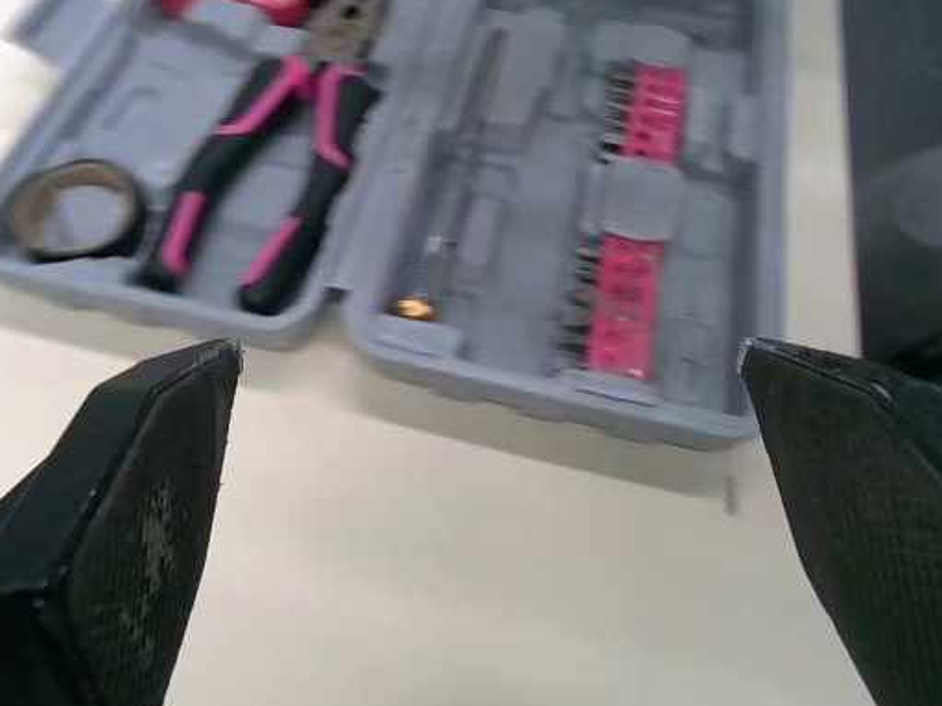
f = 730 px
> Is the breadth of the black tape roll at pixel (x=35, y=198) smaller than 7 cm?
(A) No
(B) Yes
B
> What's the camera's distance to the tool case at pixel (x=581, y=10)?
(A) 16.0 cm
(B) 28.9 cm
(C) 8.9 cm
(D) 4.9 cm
B
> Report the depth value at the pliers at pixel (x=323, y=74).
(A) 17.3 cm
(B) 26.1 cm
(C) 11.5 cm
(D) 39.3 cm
B
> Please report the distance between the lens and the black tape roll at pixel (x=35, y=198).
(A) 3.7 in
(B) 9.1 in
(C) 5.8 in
B
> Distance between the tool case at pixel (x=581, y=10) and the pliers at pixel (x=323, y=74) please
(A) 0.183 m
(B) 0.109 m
B
